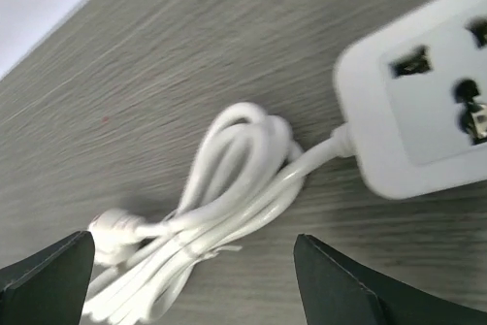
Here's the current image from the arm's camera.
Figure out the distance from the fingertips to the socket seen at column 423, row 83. 9.3 centimetres.
